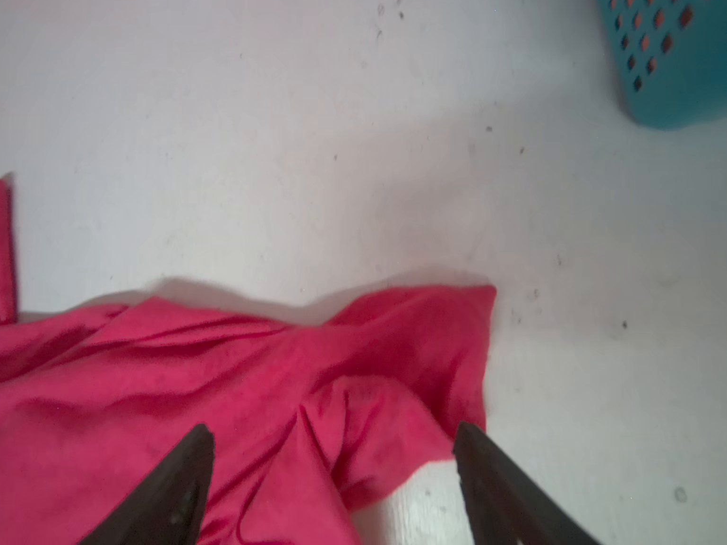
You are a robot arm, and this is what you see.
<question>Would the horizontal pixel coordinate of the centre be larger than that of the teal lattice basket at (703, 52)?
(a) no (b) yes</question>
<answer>a</answer>
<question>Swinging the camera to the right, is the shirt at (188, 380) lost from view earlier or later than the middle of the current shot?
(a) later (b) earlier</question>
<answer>b</answer>
